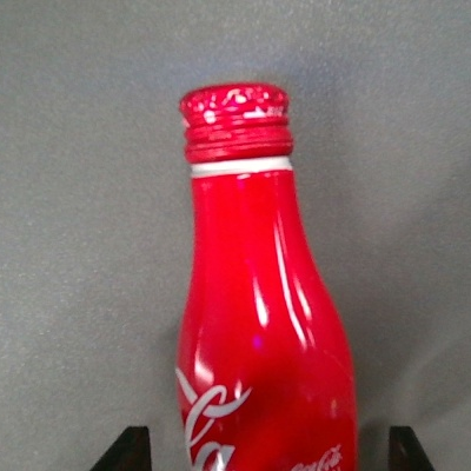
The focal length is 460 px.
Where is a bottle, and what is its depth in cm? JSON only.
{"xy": [265, 365], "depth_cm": 10.6}
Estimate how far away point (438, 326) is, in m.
0.15
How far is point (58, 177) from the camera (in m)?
0.14
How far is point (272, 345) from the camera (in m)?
0.11
